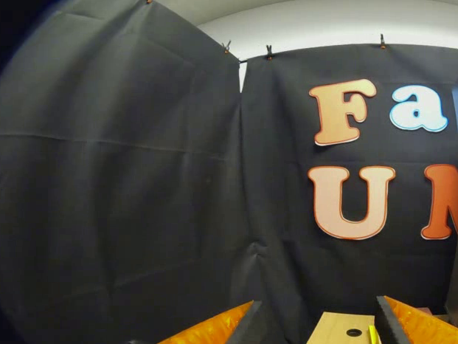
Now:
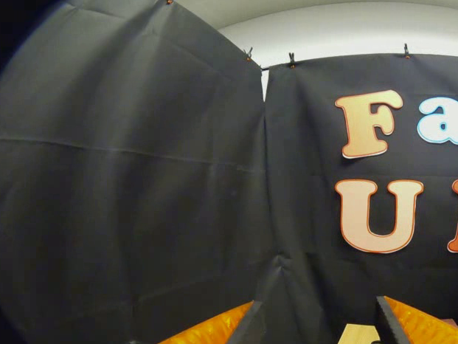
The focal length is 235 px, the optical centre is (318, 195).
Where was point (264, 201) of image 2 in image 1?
[239, 189]
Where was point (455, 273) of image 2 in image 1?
[429, 260]
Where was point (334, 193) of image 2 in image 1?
[307, 180]
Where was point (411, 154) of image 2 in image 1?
[384, 141]
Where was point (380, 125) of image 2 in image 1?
[353, 112]
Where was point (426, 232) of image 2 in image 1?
[399, 218]
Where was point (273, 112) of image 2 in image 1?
[248, 102]
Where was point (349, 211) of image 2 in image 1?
[322, 198]
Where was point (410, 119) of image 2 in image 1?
[383, 106]
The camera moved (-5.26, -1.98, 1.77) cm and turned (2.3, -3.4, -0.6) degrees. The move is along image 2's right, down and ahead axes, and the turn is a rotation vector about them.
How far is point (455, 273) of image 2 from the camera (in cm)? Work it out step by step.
In image 1: (429, 260)
Lens distortion: too large to triangulate
Depth by eye ≈ 79.2 cm
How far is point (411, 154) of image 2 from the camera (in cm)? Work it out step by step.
In image 1: (384, 141)
Lens distortion: too large to triangulate
Depth by eye ≈ 88.2 cm
